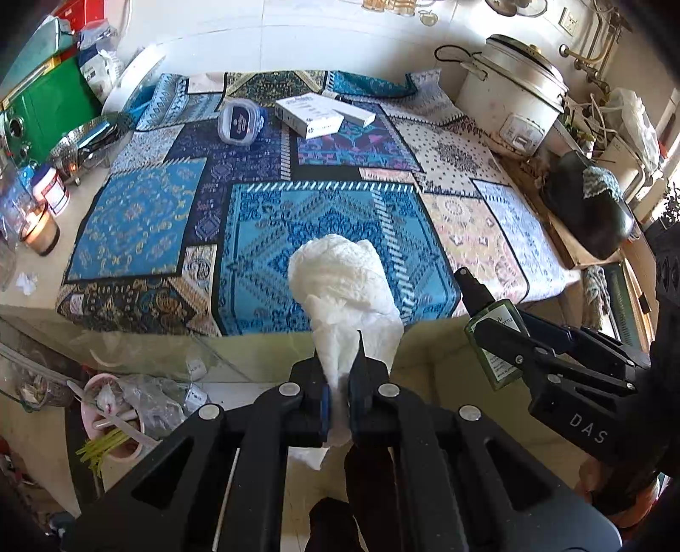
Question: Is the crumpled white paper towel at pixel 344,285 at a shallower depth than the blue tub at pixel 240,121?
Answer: yes

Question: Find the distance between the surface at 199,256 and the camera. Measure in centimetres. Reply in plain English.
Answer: The surface at 199,256 appears at a camera distance of 24.4 cm.

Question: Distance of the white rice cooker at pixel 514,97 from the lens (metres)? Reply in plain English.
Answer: The z-distance from the camera to the white rice cooker at pixel 514,97 is 0.351 m.

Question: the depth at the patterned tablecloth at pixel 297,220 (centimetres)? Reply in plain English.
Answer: The distance from the camera to the patterned tablecloth at pixel 297,220 is 28.8 cm.

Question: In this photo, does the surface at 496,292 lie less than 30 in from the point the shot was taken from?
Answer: yes

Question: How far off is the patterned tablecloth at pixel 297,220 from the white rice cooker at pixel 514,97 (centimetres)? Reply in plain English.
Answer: A string stretched from the white rice cooker at pixel 514,97 to the patterned tablecloth at pixel 297,220 would measure 50.6 cm.

